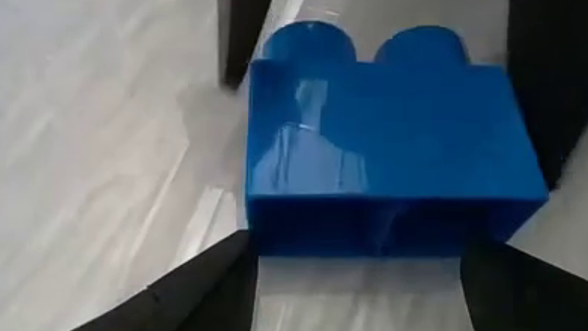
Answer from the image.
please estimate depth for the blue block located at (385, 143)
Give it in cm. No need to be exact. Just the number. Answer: 10
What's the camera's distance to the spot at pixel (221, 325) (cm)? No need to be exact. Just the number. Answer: 8
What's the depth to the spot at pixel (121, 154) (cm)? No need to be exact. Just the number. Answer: 14
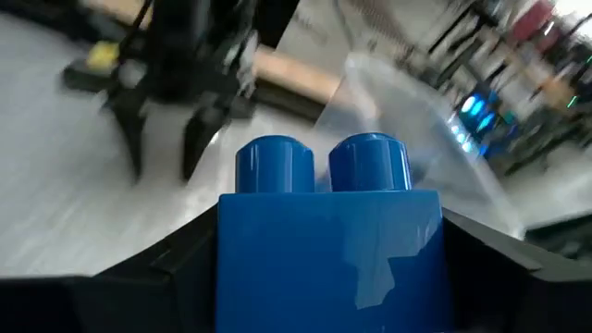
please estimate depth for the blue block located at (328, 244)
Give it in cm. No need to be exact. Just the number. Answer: 8
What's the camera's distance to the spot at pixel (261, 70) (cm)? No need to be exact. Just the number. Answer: 52
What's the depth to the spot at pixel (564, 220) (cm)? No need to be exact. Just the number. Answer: 242
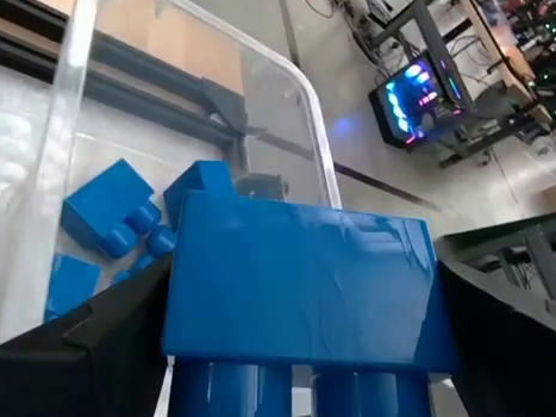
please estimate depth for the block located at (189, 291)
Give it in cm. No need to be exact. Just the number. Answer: 8
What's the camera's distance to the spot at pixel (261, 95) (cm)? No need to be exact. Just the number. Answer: 38
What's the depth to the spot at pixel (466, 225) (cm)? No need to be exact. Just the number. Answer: 317
